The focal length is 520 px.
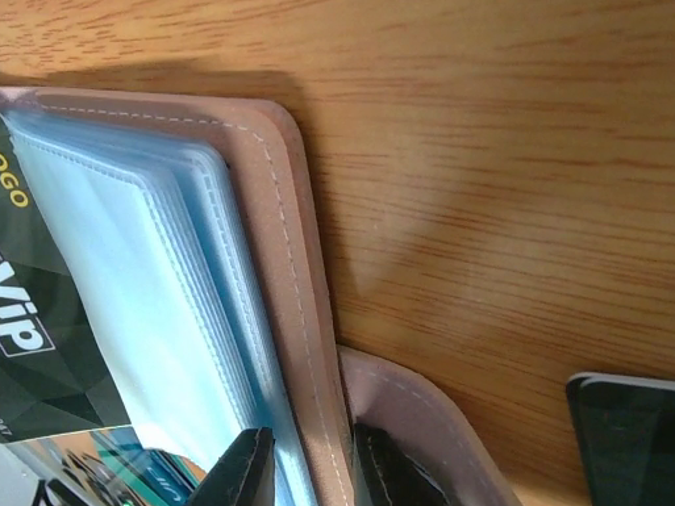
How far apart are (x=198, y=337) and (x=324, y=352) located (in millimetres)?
23

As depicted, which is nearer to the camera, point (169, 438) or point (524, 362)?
point (524, 362)

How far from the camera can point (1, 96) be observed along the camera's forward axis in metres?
0.099

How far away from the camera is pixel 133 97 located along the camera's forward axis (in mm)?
75

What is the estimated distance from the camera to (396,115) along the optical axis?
5.5 cm

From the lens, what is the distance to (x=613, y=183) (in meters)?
0.047

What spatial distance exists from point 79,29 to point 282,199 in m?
0.043

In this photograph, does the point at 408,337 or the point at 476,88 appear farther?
the point at 408,337

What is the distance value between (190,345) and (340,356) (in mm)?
27

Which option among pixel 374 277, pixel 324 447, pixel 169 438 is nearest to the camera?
pixel 374 277

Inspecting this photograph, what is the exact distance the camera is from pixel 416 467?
0.083 m

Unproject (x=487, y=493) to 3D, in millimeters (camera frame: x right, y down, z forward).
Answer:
(21, 34, 74)

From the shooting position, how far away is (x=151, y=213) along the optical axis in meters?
0.073

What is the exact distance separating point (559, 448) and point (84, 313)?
105 millimetres

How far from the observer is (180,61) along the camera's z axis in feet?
0.225

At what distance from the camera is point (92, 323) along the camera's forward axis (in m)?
0.122

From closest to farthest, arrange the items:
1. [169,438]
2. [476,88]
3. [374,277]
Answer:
[476,88] < [374,277] < [169,438]

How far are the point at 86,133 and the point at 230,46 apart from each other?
0.034 metres

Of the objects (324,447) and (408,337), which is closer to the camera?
(408,337)

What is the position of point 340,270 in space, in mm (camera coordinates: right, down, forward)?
(0, 2, 74)

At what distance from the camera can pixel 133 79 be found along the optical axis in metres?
0.076

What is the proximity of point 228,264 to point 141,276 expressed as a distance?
0.022 meters

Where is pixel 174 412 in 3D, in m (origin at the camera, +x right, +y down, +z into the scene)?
(-0.039, 0.038, 0.119)
